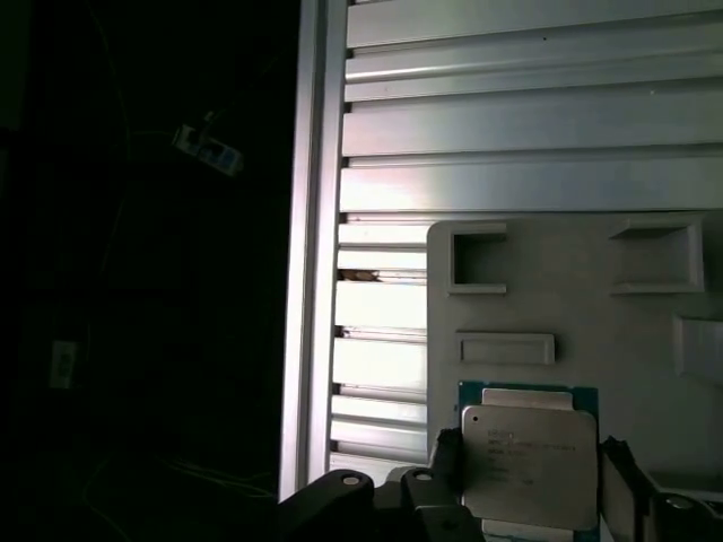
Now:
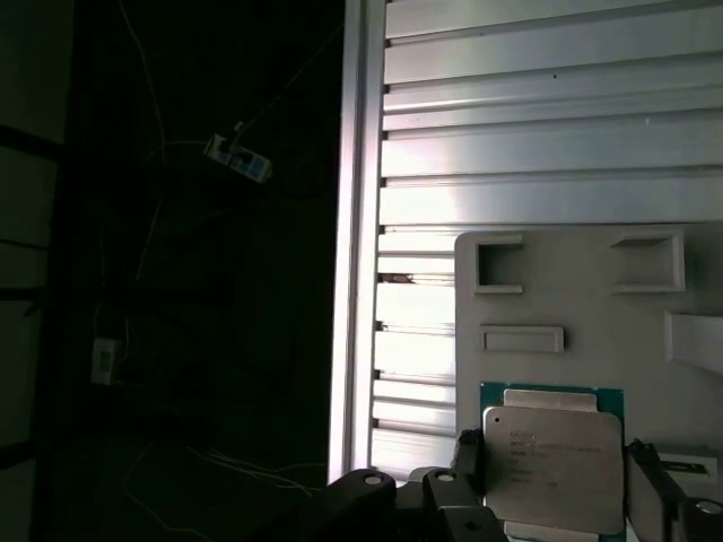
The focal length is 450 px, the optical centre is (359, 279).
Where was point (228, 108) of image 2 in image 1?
[198, 98]
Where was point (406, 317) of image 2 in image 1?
[370, 321]
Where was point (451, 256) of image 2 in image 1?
[423, 250]
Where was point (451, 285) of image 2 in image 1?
[423, 283]
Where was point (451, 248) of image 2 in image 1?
[423, 240]
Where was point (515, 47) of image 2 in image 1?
[499, 5]
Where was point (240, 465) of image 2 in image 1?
[207, 474]
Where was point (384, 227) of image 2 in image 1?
[346, 215]
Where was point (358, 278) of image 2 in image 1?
[315, 275]
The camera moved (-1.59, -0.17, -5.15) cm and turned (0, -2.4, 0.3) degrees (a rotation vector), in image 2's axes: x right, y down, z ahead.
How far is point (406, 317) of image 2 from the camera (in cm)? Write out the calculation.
Match in image 1: (370, 321)
Lens distortion: small
Corrected for the turn = (370, 321) rotated by (0, 2.4, -0.3) degrees = (389, 321)
Shift in x = 389 - 406 = -17 px
Pixels from centre = 389 - 359 = 30 px
Depth = (focal length * move right - pixels from centre * move ahead) / shift = (450 * (-1.59) - 30 * (-5.15)) / (-17) = (-715.5 - (-154.5)) / (-17) = -561 / (-17) = 33.0 cm
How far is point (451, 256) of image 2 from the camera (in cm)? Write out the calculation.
Match in image 1: (423, 250)
Lens distortion: small
Corrected for the turn = (423, 250) rotated by (0, 2.4, -0.3) degrees = (442, 249)
Shift in x = 442 - 451 = -9 px, too small to triangulate
Depth by eye ~ 33.2 cm
